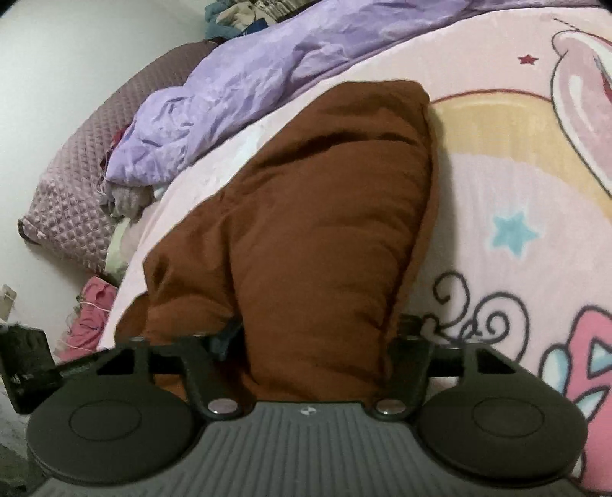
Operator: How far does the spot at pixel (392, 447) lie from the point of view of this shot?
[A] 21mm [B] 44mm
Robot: [B] 44mm
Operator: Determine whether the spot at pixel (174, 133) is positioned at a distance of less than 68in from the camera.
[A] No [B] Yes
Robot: [B] Yes
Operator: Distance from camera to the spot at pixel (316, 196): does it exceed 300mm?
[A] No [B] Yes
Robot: [A] No
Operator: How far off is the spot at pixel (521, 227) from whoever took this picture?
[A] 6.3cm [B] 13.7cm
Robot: [B] 13.7cm
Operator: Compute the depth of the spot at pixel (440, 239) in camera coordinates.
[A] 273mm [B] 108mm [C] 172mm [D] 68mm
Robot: [C] 172mm
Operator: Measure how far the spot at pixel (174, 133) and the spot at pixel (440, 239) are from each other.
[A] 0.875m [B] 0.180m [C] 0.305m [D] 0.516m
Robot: [A] 0.875m
